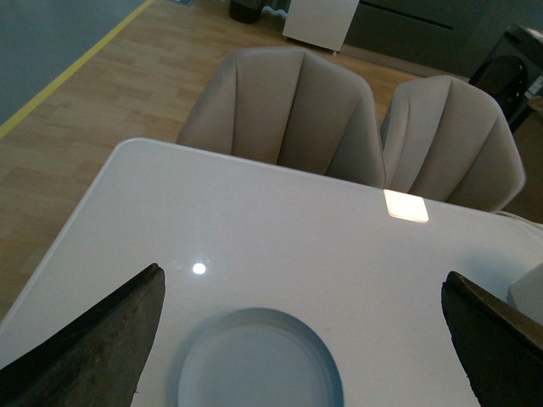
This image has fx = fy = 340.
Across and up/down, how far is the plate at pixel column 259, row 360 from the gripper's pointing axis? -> 24 mm left, 317 mm down
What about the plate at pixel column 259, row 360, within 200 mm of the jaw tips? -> no
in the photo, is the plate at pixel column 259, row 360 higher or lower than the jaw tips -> lower
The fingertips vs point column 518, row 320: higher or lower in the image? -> higher
